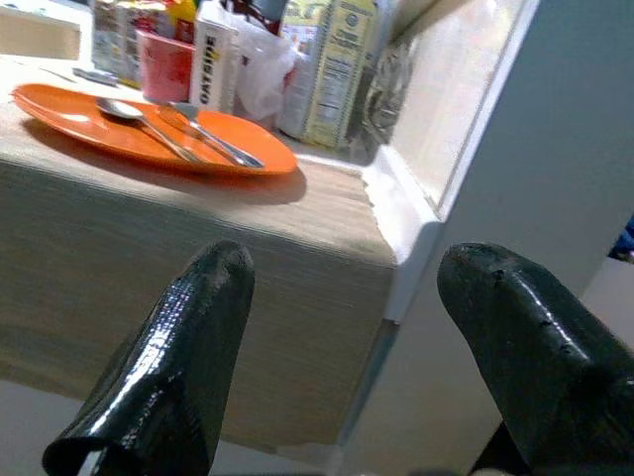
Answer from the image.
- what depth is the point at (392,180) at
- 35.4 centimeters, roughly.
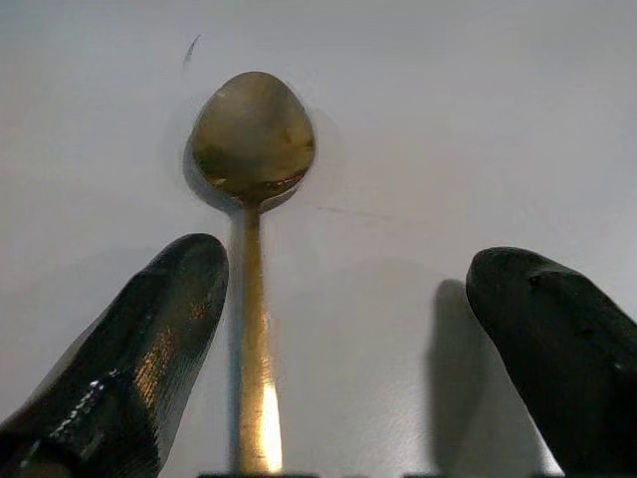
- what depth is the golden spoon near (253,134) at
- 11.6 centimeters, roughly.
